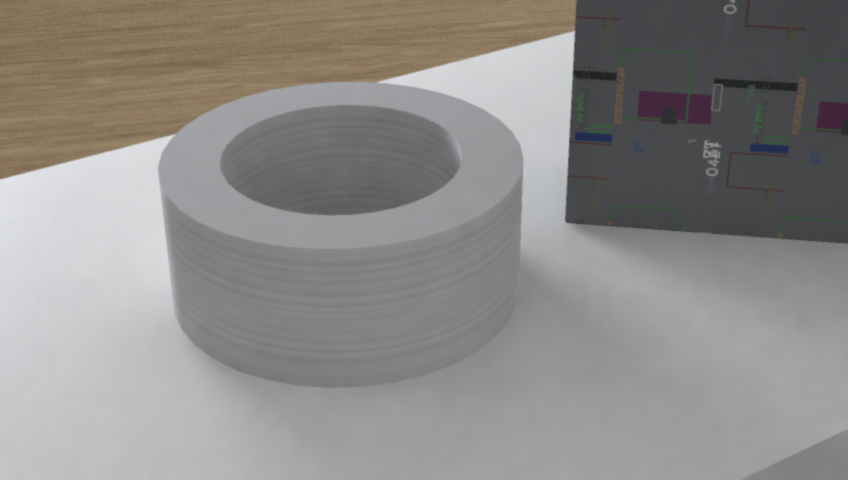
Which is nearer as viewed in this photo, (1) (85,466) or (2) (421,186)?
(1) (85,466)

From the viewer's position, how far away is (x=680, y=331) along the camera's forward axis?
17.34 inches

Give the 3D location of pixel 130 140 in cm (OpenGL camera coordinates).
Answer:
(-61.3, 20.8, -292.6)

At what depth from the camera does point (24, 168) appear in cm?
282.0

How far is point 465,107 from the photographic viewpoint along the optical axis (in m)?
0.471

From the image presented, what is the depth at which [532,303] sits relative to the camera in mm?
455

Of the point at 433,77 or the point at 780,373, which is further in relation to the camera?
the point at 433,77

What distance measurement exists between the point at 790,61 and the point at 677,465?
0.148 meters

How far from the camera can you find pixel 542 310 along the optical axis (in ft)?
1.481

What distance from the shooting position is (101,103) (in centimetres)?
308.5

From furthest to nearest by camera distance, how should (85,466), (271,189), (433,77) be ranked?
1. (433,77)
2. (271,189)
3. (85,466)

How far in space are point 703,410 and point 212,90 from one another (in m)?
2.818

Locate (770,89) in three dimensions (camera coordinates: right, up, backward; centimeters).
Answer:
(11.4, 5.0, -46.2)

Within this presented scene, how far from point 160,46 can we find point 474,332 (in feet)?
9.996

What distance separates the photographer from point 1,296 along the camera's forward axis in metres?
0.460

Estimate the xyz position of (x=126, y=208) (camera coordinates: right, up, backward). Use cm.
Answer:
(-10.9, 1.1, -51.1)

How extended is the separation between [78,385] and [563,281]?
0.160 meters

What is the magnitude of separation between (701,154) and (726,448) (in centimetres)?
12.4

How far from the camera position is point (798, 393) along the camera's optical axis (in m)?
0.412

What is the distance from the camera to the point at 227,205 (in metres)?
0.414

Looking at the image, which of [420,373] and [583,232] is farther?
[583,232]

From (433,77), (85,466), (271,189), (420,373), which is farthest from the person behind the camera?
(433,77)

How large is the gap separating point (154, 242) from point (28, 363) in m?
0.077
